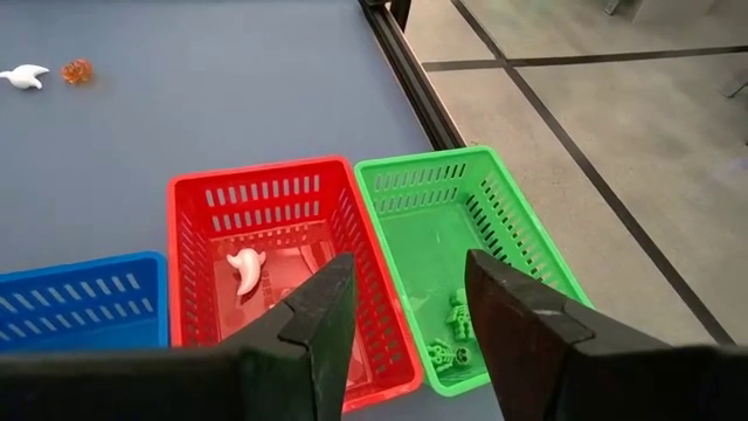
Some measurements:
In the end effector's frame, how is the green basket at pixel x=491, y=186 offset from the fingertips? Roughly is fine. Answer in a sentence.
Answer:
Move 8 cm right, 3 cm down and 18 cm forward.
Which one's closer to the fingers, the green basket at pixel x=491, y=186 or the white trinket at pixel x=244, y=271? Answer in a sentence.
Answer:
Pretty sure it's the white trinket.
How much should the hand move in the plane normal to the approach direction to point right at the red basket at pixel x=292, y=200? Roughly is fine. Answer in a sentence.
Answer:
To center the red basket at pixel x=292, y=200 on the tool axis, the gripper moves 7 cm left and 3 cm down.
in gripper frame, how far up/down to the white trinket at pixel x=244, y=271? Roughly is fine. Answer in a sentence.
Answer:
Move the gripper 7 cm down.
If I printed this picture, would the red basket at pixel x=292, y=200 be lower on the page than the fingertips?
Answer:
No.
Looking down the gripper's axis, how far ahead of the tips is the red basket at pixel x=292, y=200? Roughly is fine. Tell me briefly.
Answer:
16 cm more.
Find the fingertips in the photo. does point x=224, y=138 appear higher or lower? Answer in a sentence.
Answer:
Point x=224, y=138 is higher in the photo.
